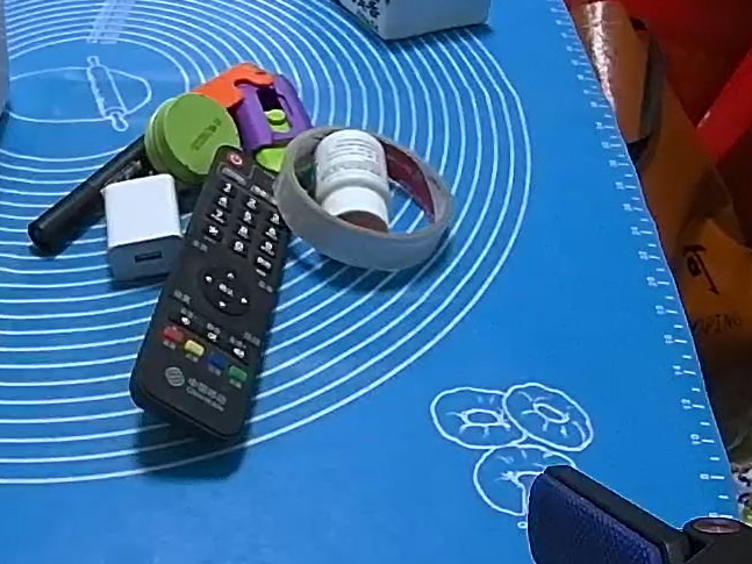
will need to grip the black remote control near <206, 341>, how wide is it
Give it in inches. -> About 2 in.
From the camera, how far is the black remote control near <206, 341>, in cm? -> About 35 cm.
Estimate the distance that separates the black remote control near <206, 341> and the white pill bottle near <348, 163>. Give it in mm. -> About 125 mm.
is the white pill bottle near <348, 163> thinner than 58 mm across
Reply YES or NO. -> YES.
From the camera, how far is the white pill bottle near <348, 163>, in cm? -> About 42 cm.
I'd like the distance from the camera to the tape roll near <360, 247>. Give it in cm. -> About 40 cm.
